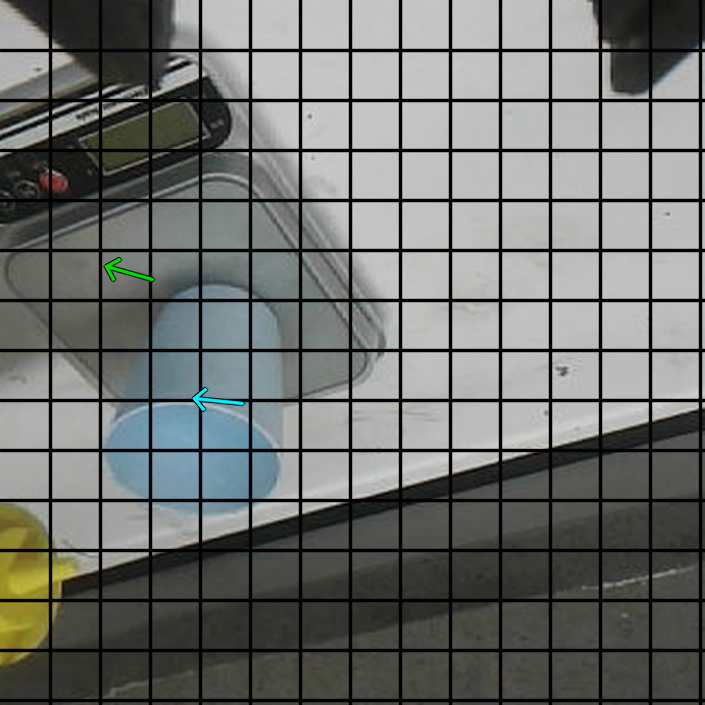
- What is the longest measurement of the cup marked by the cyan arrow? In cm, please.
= 10.1
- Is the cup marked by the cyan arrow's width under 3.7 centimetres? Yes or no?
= no
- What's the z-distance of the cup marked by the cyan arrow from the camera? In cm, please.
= 42.6
